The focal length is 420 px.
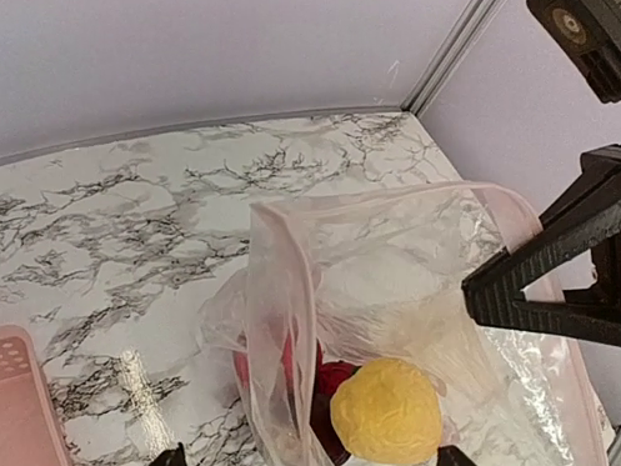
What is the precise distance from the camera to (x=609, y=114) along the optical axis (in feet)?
1.644

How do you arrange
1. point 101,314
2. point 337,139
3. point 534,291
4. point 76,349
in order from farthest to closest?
point 337,139 → point 101,314 → point 76,349 → point 534,291

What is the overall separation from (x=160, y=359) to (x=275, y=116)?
1.355 ft

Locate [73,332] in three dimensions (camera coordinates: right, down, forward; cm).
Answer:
(-22.7, 9.4, 35.2)

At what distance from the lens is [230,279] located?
44.4cm

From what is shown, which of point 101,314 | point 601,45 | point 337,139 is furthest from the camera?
point 337,139

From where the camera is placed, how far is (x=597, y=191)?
0.389 ft

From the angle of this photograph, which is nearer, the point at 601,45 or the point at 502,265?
the point at 601,45

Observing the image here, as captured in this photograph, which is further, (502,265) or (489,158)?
(489,158)

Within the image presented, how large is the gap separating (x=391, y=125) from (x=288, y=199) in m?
0.295

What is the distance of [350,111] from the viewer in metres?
0.707

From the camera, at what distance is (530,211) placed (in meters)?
0.131

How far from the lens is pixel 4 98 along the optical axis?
1.246 feet

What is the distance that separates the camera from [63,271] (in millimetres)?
381

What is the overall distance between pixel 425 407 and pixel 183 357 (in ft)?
0.785

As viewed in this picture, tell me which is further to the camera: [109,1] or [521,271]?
[109,1]

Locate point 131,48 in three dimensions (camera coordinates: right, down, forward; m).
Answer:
(-0.206, -0.217, 0.430)

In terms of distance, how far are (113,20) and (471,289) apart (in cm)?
44.6

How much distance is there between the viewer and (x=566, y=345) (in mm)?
144

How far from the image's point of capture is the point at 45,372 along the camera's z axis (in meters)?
0.321

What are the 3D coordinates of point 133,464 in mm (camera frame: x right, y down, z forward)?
(-155, 200, 308)

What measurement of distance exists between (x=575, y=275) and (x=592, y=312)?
579 millimetres

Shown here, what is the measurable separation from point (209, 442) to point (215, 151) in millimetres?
361
